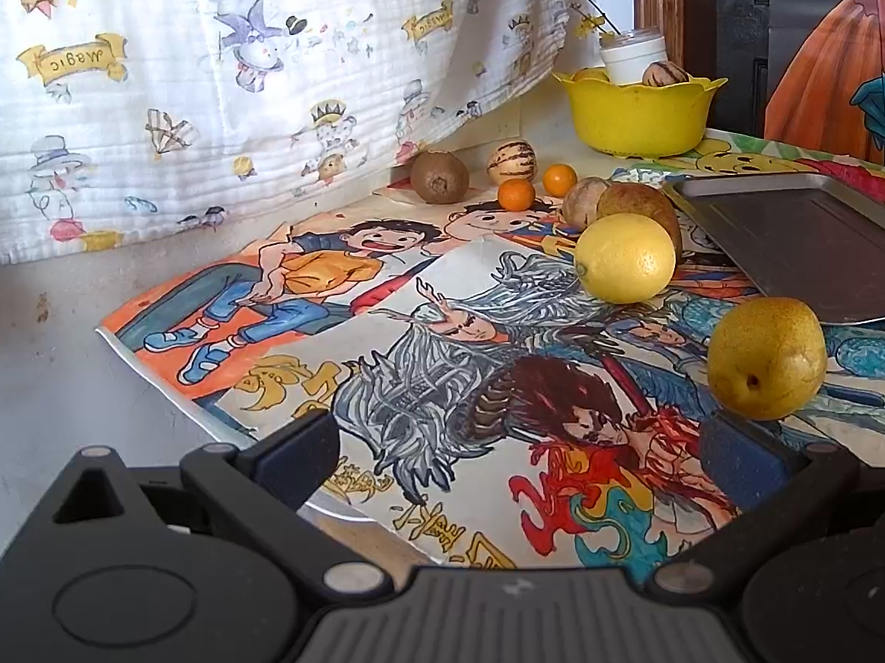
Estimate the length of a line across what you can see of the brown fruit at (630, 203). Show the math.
Real size ≈ 5.9 cm
Edges: (604, 191), (679, 228)
Size in pixels = √((679 - 604)² + (228 - 191)²) = 84 px
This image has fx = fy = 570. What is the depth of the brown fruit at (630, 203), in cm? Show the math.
Depth = focal length × real size / size in pixels = 570 × 5.9 / 84 = 40.0 cm
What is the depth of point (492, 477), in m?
0.187
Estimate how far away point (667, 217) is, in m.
0.373
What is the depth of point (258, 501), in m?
0.079
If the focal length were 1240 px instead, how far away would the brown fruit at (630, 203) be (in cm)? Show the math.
Depth = focal length × real size / size in pixels = 1240 × 5.9 / 84 = 87.1 cm
